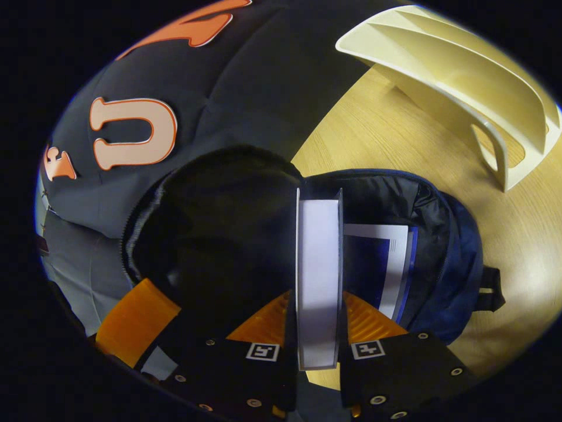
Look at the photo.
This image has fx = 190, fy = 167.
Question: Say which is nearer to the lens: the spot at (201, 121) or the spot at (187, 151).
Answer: The spot at (201, 121)

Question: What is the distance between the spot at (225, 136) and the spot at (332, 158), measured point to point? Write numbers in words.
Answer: Two hundred ninety-three millimetres

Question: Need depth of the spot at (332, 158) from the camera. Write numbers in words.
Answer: Four hundred eighteen millimetres

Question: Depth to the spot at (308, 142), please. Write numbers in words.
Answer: Five hundred twenty-six millimetres

